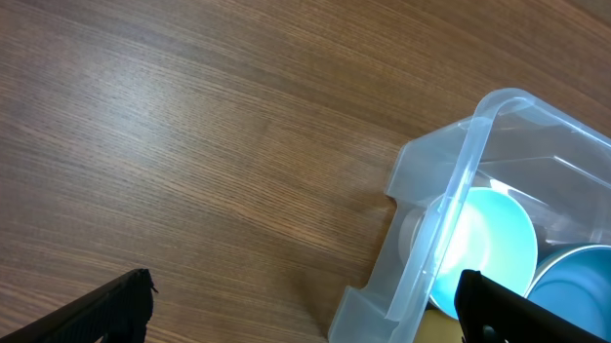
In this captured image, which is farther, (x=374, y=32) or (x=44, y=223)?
(x=374, y=32)

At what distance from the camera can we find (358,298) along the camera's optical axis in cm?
29.5

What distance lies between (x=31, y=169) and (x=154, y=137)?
10.6 centimetres

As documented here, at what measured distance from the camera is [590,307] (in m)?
0.346

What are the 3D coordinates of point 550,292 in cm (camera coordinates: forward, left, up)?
(34.0, -26.8, -13.3)

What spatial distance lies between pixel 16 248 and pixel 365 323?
12.01 inches

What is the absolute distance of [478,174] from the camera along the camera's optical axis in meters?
0.353

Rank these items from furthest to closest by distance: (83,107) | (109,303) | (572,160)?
(83,107) > (572,160) > (109,303)

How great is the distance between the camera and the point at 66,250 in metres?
0.279

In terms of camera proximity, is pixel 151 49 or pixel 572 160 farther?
pixel 151 49

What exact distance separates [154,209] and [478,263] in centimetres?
32.5

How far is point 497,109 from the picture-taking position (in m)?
0.206

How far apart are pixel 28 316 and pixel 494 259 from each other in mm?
436

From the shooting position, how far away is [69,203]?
0.918 feet

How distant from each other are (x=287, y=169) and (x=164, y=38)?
0.554ft

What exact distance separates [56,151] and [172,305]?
0.569 feet

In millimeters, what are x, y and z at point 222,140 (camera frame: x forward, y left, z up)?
(305, 80, 30)

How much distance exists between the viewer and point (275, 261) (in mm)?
312

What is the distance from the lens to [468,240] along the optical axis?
32.3 cm

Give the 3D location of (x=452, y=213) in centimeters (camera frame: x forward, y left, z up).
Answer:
(19.9, -9.3, -2.7)

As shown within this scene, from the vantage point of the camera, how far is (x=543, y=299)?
340 mm

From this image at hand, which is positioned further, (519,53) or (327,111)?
(519,53)

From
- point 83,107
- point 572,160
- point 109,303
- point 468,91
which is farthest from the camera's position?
point 468,91
